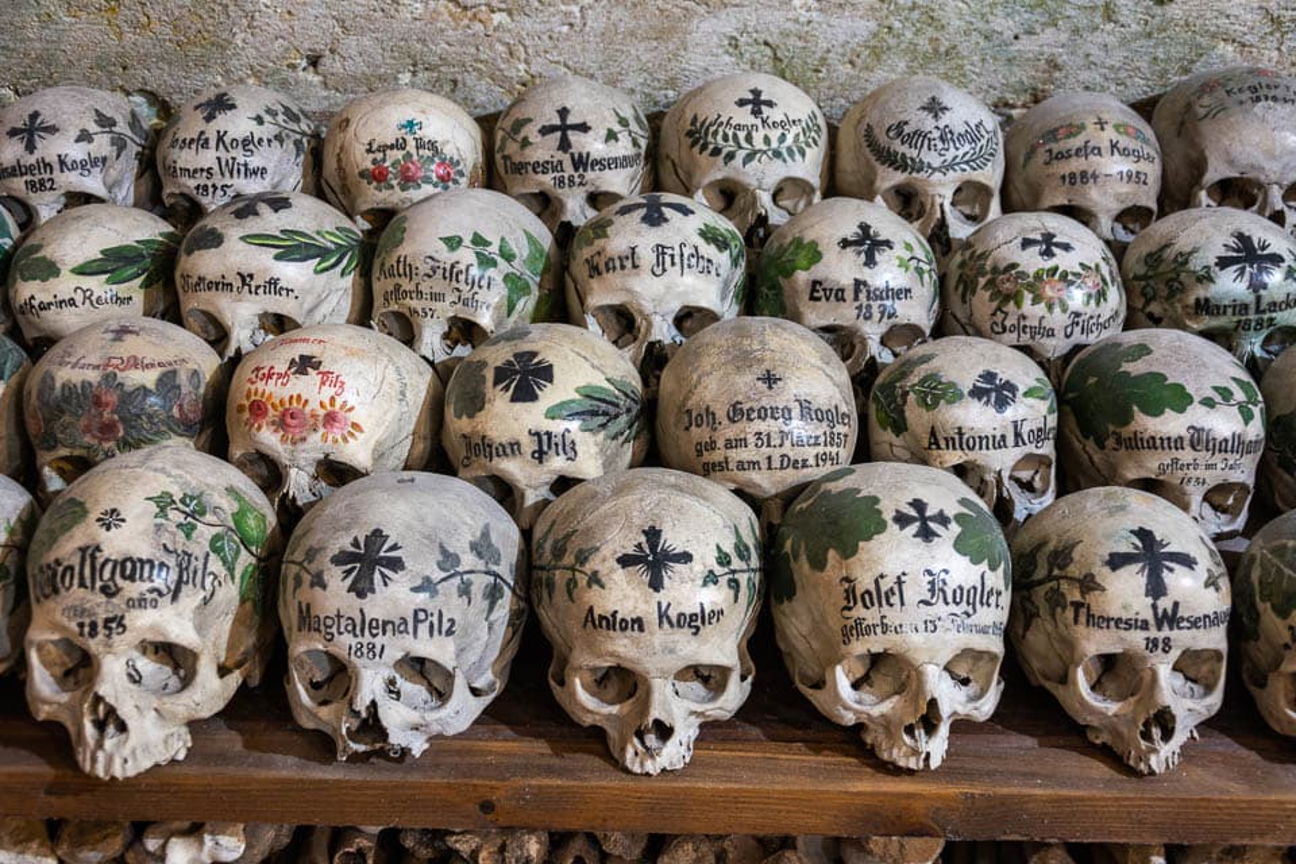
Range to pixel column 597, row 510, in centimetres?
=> Around 99.5cm.
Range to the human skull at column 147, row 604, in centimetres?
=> Around 95.1cm.
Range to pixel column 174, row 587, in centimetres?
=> Around 95.9cm.
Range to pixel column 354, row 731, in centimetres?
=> Around 96.9cm.
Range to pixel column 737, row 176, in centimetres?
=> Around 124.0cm.
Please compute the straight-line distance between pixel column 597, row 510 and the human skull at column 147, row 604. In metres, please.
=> Around 0.251m.
